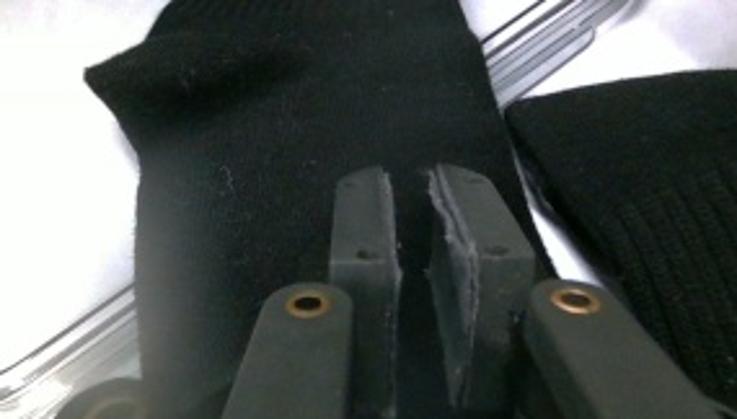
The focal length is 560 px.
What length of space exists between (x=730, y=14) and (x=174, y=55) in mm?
121

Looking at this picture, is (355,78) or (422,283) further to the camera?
(355,78)

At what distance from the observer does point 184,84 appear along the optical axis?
0.106 meters

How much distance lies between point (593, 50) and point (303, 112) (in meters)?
0.068

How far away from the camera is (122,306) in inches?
4.67

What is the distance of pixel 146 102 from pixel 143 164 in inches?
0.49

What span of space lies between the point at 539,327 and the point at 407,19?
3.10 inches

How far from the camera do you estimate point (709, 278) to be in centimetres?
9.2

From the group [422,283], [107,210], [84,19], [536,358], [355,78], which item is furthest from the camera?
[84,19]

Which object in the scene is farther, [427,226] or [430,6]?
[430,6]

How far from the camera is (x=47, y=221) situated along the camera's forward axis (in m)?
0.132

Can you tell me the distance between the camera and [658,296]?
0.307 ft

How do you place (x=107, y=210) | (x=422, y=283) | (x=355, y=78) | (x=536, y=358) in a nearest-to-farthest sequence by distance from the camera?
1. (x=536, y=358)
2. (x=422, y=283)
3. (x=355, y=78)
4. (x=107, y=210)

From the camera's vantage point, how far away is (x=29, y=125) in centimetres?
14.6

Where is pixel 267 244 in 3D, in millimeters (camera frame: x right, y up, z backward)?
(-17, -6, -93)

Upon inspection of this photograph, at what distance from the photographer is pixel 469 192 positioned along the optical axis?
81 mm

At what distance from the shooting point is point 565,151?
0.108 meters

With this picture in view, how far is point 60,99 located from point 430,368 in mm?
124

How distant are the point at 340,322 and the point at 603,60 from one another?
94 millimetres

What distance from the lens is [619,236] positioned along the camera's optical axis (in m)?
0.098

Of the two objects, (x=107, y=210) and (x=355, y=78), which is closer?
(x=355, y=78)

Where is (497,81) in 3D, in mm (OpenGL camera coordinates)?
(29, 29, -125)

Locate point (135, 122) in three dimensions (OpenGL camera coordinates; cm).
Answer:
(-4.6, 1.7, -11.0)
